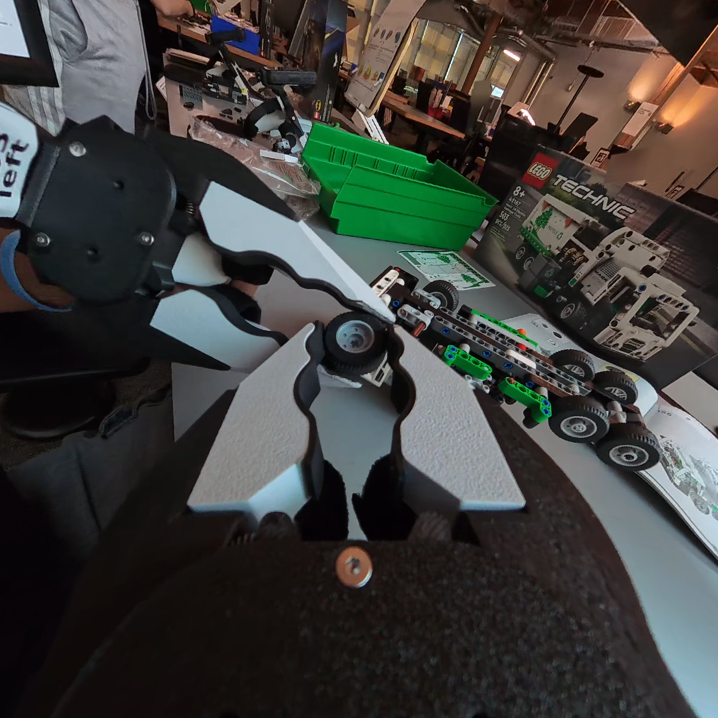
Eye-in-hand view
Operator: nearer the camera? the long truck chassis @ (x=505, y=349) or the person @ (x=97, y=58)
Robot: the long truck chassis
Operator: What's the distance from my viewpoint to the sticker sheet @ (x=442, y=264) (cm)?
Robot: 51.8 cm
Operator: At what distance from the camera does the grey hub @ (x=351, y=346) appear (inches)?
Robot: 5.5 in
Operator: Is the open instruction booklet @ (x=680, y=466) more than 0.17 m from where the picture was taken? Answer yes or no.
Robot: yes
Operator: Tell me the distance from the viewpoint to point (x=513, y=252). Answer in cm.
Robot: 51.5 cm
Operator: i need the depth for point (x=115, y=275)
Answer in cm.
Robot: 13.0 cm
